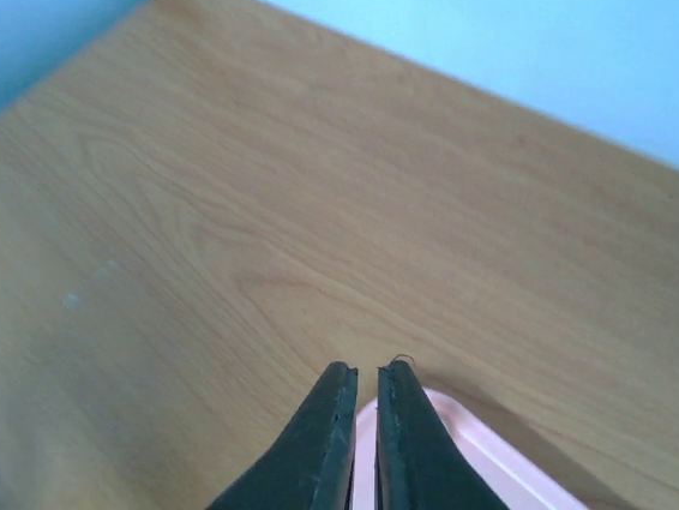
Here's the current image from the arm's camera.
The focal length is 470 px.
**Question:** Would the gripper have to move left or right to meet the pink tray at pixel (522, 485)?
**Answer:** right

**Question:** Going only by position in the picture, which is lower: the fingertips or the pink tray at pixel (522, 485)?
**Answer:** the pink tray at pixel (522, 485)

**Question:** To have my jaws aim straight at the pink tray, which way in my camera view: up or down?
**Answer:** down

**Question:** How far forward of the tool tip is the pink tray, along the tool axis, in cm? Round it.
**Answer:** 7

